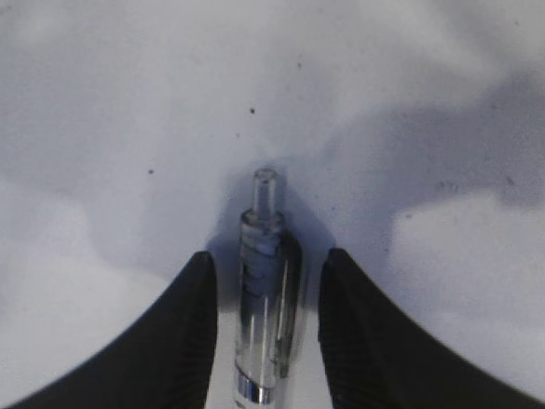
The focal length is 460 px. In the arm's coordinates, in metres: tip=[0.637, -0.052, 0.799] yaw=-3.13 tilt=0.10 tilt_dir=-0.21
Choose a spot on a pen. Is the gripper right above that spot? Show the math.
Pen: at (263, 284)
Going straight down, the gripper lands at: (264, 263)
Error right in the picture ≈ 0.000 m
Error up in the picture ≈ 0.001 m
Picture right, in the arm's axes = (cos(yaw), sin(yaw)) = (cos(-3.13), sin(-3.13)) = (-1.000, -0.012)
Picture up, in the arm's axes = (-sin(yaw), cos(yaw)) = (0.012, -1.000)
Move = error right · picture right + error up · picture up = 0.000 · (-1.000, -0.012) + 0.001 · (0.012, -1.000) = (0.000, -0.001) m
Goal = tip + move = (0.637, -0.052) + (0.000, -0.001) = (0.637, -0.053) m
Distance to move = √(0.000² + (-0.001)²) = 0.001 m
Lined up (within 0.02 m)? 0.001 < 0.02, so yes
